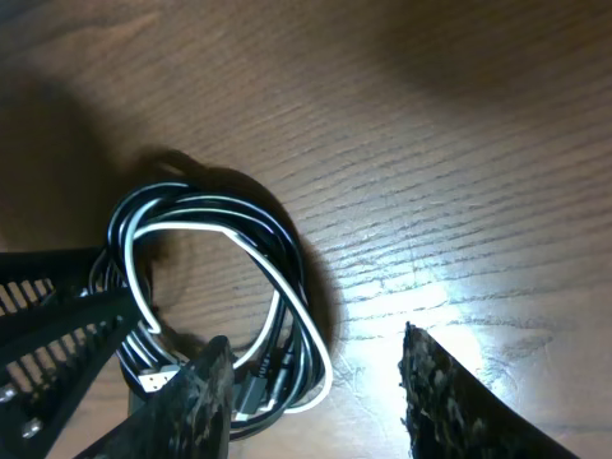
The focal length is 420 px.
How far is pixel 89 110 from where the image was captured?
0.195 m

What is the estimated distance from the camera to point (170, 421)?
0.062m

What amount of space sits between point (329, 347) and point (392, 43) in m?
0.135

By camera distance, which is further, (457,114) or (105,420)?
(105,420)

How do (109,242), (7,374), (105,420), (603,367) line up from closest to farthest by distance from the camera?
(7,374) < (603,367) < (109,242) < (105,420)

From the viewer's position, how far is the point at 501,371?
0.177 meters

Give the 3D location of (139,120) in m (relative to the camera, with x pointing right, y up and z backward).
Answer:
(-0.076, 0.050, -0.189)

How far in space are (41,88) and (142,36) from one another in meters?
0.064

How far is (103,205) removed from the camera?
0.687ft

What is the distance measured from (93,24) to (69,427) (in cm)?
25.1

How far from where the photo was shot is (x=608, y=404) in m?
0.169

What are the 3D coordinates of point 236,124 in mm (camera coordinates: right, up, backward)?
(-30, 45, -176)

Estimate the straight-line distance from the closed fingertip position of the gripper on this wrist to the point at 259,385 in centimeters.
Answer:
11.0

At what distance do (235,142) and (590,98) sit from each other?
5.26 inches

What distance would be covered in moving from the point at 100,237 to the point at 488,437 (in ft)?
0.689

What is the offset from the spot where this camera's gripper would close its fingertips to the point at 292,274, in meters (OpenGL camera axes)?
(-0.006, 0.014, -0.088)

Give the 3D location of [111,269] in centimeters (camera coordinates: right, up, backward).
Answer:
(-9.4, -1.9, -19.9)

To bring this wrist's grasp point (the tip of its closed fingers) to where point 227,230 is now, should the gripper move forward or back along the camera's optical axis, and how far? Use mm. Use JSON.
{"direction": "forward", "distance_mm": 82}

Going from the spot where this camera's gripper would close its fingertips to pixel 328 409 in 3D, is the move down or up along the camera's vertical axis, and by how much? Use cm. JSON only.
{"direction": "down", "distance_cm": 5.7}

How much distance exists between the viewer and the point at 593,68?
0.444 ft

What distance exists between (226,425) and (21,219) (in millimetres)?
203

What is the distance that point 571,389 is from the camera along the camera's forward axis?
17.1 centimetres

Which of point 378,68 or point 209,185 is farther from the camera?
point 209,185

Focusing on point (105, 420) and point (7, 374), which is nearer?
point (7, 374)

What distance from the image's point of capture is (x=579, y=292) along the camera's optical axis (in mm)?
159

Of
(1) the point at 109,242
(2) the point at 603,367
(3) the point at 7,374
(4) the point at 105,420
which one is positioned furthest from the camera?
(4) the point at 105,420

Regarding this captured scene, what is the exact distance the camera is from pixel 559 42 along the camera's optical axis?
13.6cm
